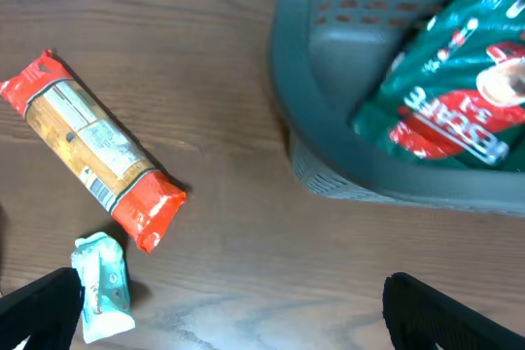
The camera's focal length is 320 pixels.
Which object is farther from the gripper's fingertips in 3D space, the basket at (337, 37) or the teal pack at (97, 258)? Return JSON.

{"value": "basket"}

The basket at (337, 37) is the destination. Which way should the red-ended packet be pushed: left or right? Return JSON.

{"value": "right"}

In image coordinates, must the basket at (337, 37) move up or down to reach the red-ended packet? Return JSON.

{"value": "down"}

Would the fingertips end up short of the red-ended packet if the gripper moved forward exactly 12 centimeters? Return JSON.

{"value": true}

